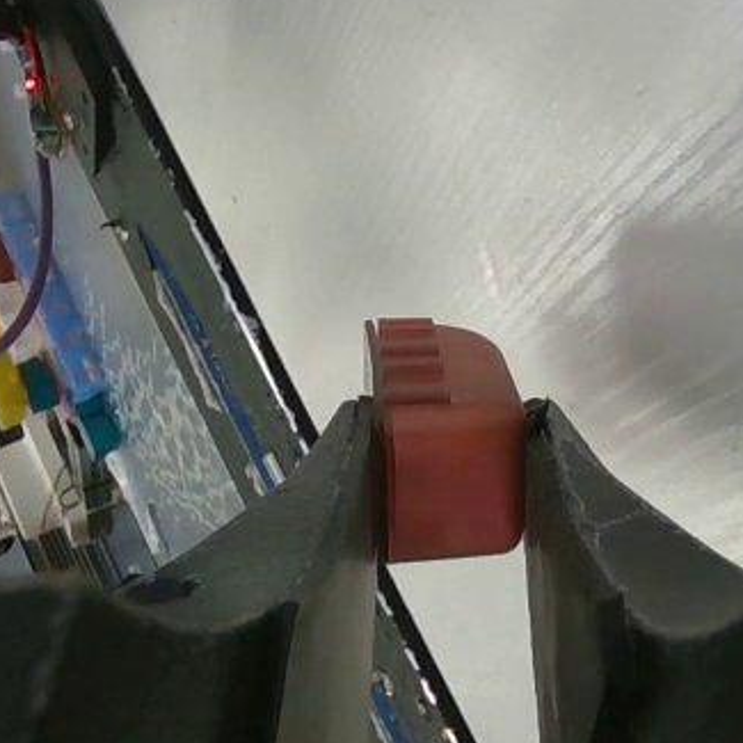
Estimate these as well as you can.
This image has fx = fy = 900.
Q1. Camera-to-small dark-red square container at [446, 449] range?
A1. 126 mm

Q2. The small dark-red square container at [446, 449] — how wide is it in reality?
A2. 21 mm

